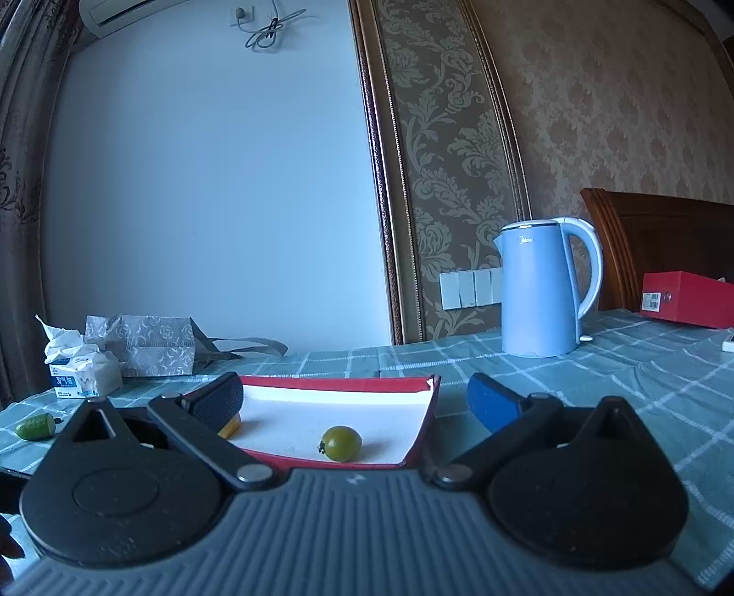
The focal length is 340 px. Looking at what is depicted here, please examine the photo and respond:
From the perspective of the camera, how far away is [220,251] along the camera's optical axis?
888mm

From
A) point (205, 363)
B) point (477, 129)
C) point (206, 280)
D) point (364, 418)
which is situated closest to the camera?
point (364, 418)

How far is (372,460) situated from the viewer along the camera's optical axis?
0.286m

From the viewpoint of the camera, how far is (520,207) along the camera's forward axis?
80.7 cm

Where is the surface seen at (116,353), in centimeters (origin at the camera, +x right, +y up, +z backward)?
(-49.6, -12.8, -58.2)

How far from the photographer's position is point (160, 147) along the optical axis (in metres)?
0.878

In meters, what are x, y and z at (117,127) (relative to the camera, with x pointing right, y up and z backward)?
(-0.821, 0.573, -0.876)

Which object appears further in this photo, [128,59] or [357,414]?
[128,59]

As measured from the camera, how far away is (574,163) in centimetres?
86.2

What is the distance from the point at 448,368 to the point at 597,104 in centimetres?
112.4

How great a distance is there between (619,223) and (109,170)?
1.630 meters

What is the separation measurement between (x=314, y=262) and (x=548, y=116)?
87.0cm

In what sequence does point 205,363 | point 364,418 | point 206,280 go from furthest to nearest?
point 206,280 > point 205,363 > point 364,418

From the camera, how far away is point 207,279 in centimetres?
89.3

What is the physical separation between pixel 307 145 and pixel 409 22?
530 mm

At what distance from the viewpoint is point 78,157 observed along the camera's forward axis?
0.880m

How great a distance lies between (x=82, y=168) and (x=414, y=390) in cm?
128.7

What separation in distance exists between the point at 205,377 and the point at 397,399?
387mm

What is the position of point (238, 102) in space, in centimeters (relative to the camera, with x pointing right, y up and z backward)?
(-34.0, 55.8, -86.0)

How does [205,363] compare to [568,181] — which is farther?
[568,181]

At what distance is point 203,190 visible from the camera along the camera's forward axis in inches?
34.66

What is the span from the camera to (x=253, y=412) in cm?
42.3

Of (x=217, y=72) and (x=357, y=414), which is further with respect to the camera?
(x=217, y=72)
